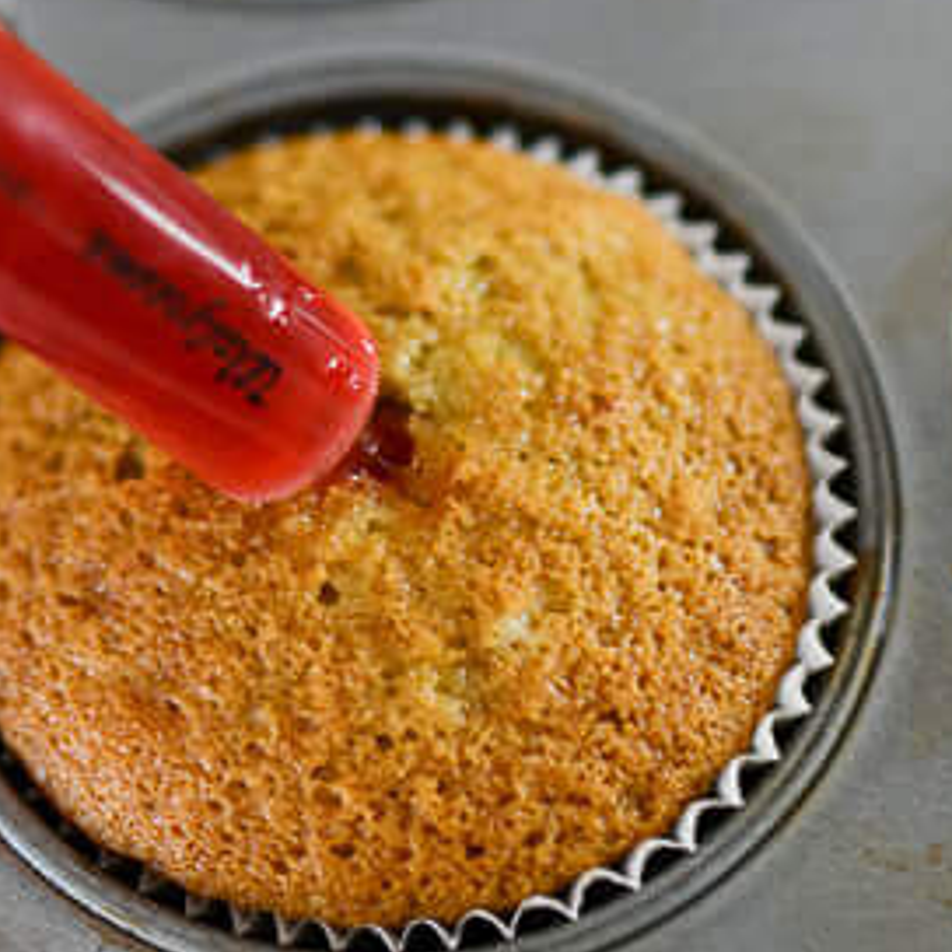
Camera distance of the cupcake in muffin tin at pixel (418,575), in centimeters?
approximately 32.0 cm

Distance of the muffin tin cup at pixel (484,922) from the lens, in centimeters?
approximately 31.6 cm

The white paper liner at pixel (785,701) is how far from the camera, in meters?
approximately 0.320 m

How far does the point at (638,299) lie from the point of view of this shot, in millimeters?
approximately 333 mm

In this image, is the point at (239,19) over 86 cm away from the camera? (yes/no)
no

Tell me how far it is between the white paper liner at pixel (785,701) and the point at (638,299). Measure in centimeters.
approximately 3.3 cm

